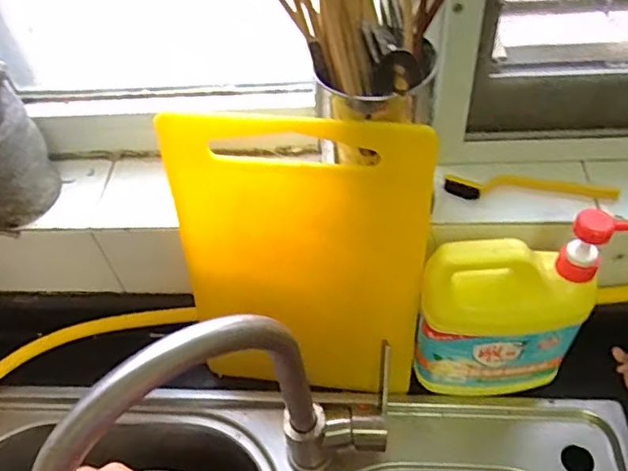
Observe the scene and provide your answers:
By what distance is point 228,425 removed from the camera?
0.620m

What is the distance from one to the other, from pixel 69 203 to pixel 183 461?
341 mm

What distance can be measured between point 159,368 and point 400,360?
308mm

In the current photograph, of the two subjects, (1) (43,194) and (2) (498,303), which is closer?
(2) (498,303)

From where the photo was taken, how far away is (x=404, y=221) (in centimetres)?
47.7

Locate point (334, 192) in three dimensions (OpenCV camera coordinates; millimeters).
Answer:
(17, -36, 482)

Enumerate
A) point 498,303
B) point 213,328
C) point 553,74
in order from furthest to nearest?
1. point 553,74
2. point 498,303
3. point 213,328

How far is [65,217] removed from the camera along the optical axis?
1.940 feet

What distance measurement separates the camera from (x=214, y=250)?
21.19 inches

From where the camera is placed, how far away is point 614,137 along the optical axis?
57.6 cm

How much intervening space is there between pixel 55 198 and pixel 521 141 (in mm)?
486

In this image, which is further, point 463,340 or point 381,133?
point 463,340

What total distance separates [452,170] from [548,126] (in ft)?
0.352

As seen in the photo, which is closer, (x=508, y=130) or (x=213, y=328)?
(x=213, y=328)

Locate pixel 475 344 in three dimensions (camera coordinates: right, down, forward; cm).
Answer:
(14.6, 9.8, 51.6)

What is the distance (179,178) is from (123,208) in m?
0.134

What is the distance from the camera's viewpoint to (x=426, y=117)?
0.469 meters

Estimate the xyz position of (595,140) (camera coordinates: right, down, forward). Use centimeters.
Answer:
(28.4, -9.6, 57.7)

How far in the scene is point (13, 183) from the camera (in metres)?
0.547

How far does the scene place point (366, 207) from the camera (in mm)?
481

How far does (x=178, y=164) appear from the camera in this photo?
47.8cm

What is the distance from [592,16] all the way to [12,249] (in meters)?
0.818

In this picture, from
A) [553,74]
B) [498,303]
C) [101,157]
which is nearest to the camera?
[498,303]
